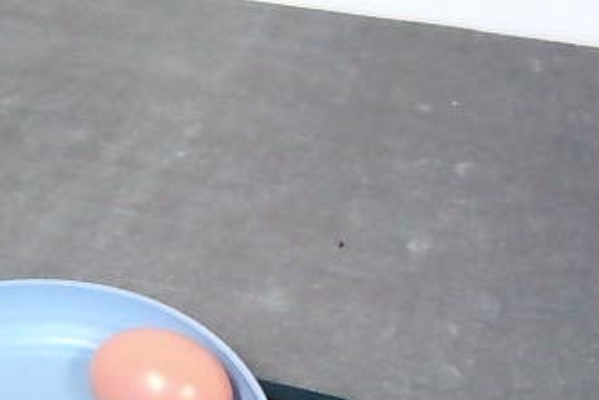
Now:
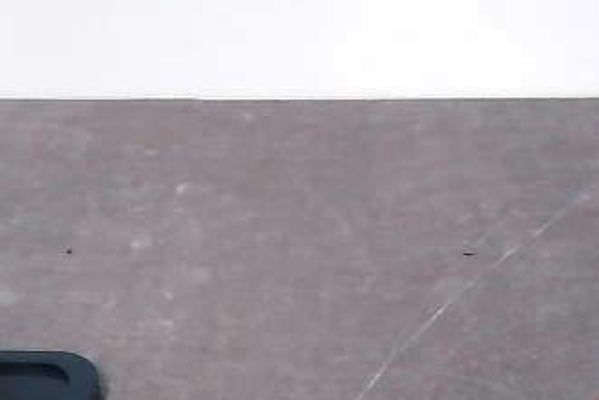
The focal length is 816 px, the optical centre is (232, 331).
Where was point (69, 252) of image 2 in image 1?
[342, 246]
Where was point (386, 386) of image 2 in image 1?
out of view
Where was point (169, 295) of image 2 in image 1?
[454, 330]
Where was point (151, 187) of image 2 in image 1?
[427, 161]
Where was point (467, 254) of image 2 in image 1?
out of view
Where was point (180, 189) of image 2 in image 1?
[460, 169]
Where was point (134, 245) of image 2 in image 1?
[412, 247]
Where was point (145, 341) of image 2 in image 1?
[431, 392]
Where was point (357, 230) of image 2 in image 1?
out of view
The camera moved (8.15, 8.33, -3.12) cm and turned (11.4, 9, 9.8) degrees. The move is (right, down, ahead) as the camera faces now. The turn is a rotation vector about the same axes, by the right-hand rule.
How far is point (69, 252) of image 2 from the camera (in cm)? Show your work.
In image 1: (342, 246)
Lens distortion: small
With the camera's turn undone = (342, 246) rotated by (-11.4, -9, -9.8) degrees = (211, 402)
Disparity in y = 402 - 252 = 150 px
Pixels from centre = 402 - 331 = 71 px
Depth = (focal length * move down - pixels from centre * move ahead) / disparity = (816 * 8.33 - 71 * (-3.12)) / 150 = (6797.28 - (-221.52)) / 150 = 7018.8 / 150 = 46.8 cm
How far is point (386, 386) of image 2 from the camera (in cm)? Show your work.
In image 1: out of view, so can't triangulate
Depth: about 35.5 cm
